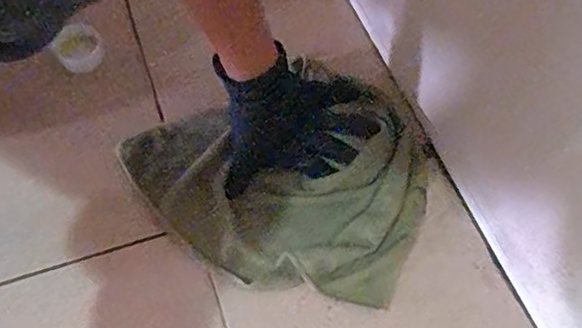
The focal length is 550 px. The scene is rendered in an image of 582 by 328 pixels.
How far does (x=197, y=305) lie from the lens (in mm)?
492

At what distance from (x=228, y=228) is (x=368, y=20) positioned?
286 millimetres

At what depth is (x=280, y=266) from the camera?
19.73 inches

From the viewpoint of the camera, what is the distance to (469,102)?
0.488 meters

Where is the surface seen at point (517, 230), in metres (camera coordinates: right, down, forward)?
(0.201, 0.059, 0.484)

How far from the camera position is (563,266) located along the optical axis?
0.442 metres

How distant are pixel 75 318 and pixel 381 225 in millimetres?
294

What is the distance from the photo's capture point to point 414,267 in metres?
0.520

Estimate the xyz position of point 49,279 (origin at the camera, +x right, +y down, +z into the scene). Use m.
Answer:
(-0.222, 0.106, 0.501)

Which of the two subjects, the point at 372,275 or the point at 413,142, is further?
the point at 413,142

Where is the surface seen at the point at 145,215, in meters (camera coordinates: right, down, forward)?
(-0.140, 0.049, 0.523)

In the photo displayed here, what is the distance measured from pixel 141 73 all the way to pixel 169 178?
13.6 cm

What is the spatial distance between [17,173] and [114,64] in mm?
152

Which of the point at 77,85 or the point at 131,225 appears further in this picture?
the point at 77,85

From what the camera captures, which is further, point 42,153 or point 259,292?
point 42,153

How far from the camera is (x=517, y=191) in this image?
1.530 feet

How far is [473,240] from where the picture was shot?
0.530m

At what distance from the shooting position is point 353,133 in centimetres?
56.0

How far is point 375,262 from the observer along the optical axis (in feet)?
1.691

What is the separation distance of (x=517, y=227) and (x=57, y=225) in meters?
0.427

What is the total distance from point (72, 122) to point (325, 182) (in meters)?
0.269
